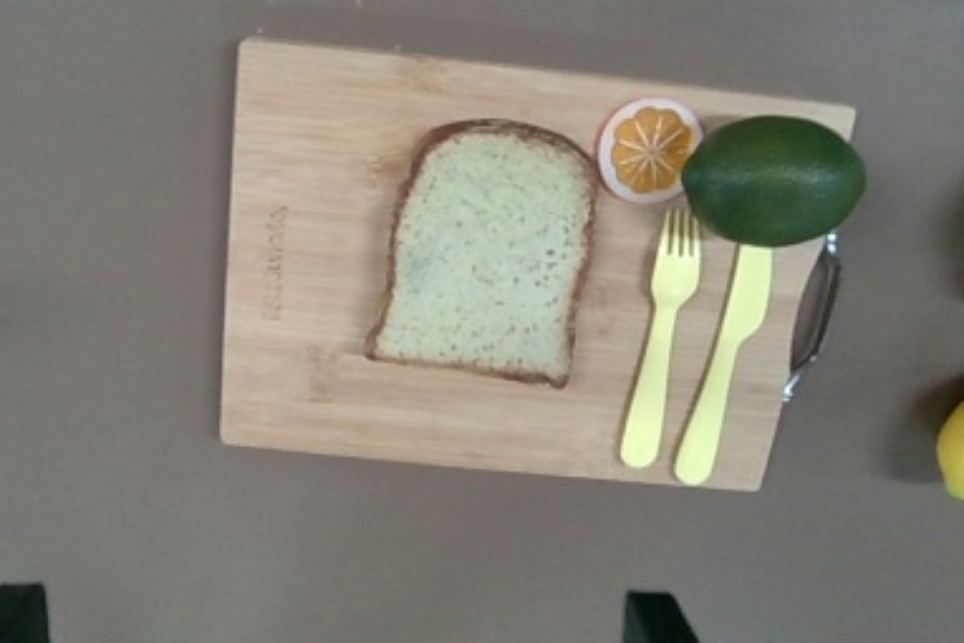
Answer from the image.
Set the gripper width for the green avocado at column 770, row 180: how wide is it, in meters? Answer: 0.085 m.
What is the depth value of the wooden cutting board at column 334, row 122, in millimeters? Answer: 517 mm.
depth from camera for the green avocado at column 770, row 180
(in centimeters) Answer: 46.8 cm.
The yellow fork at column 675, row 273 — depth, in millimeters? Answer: 534 mm.
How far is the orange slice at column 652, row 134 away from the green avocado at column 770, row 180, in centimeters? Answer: 7.1 cm.
